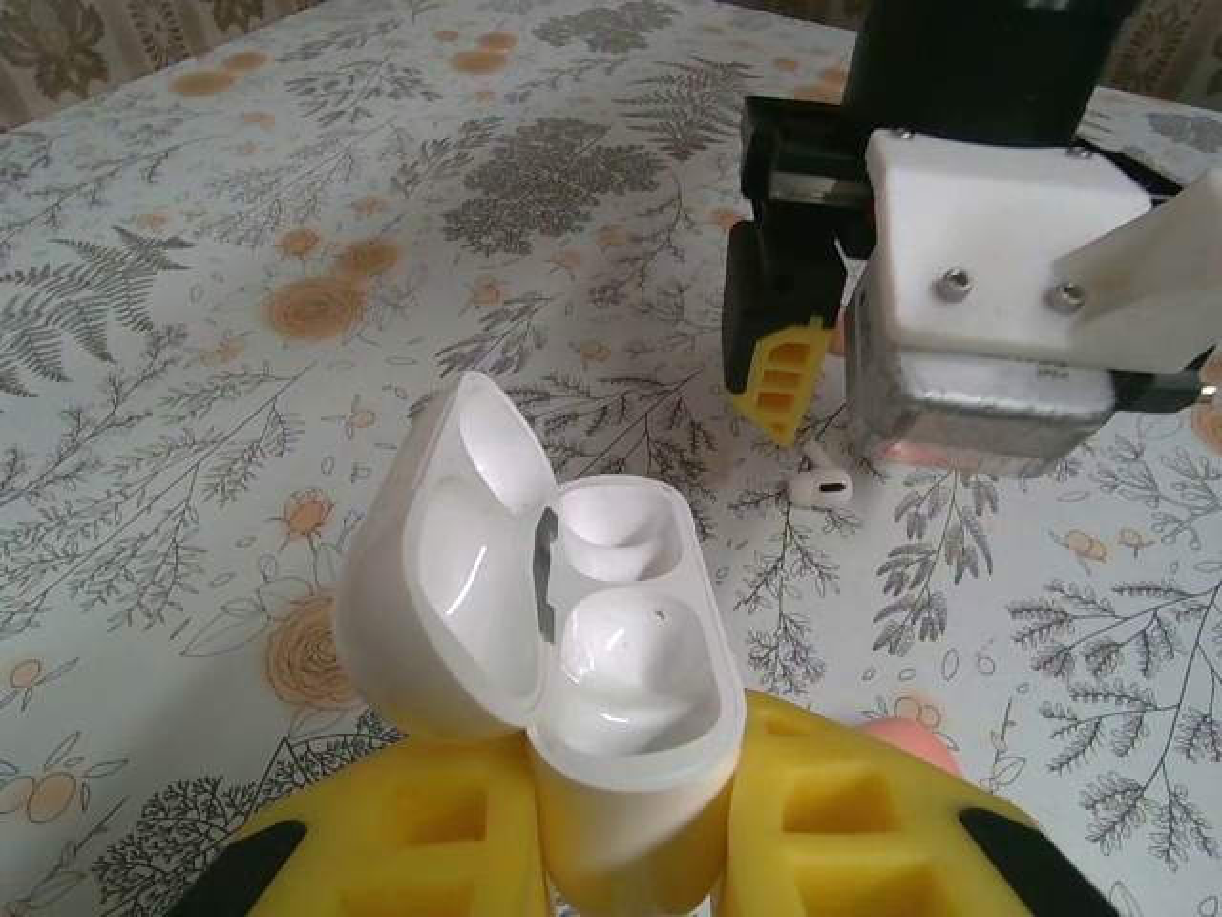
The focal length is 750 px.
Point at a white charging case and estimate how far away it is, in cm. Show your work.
Location: (506, 600)
Edge pixels: (391, 470), (727, 796)
Span in pixels = √((727 - 391)² + (796 - 470)²) = 468 px
True span ≈ 4.5 cm
Depth = focal length × true span / span in pixels = 750 × 4.5 / 468 = 7.2 cm
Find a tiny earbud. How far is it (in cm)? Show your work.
Location: (821, 488)
Edge pixels: (794, 504), (833, 465)
Span in pixels = √((833 - 794)² + (504 - 465)²) = 55 px
True span ≈ 2.0 cm
Depth = focal length × true span / span in pixels = 750 × 2.0 / 55 = 27.3 cm
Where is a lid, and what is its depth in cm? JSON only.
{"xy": [443, 621], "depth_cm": 5.9}
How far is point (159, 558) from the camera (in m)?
0.25
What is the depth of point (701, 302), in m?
0.35
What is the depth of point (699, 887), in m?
0.07
